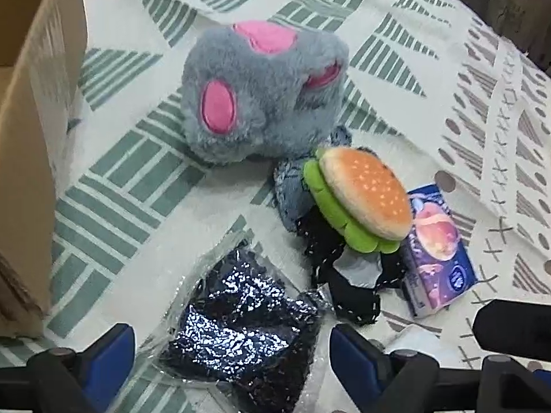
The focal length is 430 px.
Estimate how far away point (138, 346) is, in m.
0.188
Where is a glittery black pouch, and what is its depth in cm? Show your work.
Location: (243, 332)
Endpoints: (191, 295), (309, 368)
Size in the image = √((309 - 191)² + (368 - 295)²) = 139 px
Real size ≈ 6.2 cm
Distance = focal length × real size / size in the image = 430 × 6.2 / 139 = 19.2 cm
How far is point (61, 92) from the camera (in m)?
0.199
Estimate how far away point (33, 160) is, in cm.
15.6
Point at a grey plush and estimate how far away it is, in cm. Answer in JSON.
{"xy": [285, 116], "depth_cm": 20.8}
